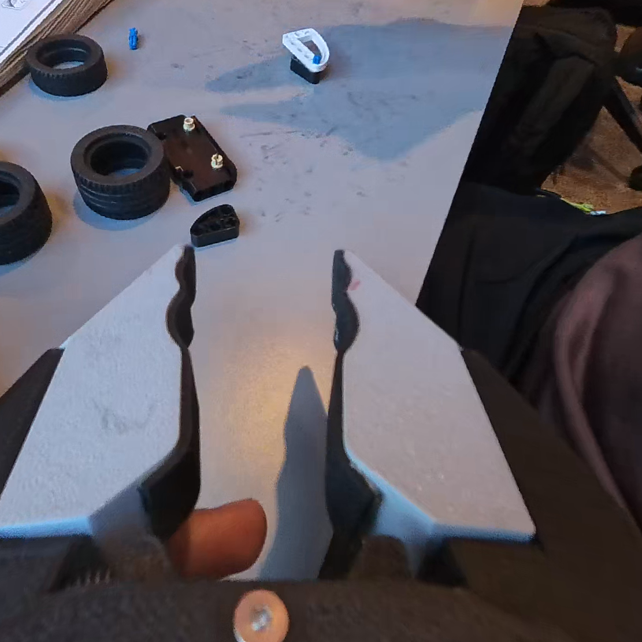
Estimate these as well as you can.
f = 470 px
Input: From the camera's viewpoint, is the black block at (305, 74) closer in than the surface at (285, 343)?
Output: No
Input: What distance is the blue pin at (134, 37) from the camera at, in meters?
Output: Roughly 0.274 meters
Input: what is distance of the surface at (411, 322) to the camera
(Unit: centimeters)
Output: Roughly 10.4 centimeters
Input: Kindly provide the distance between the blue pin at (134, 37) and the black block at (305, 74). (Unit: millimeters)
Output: Roughly 112 millimeters
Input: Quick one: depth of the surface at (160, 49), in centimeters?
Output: Roughly 28.0 centimeters
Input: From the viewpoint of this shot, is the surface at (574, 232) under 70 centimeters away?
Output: Yes
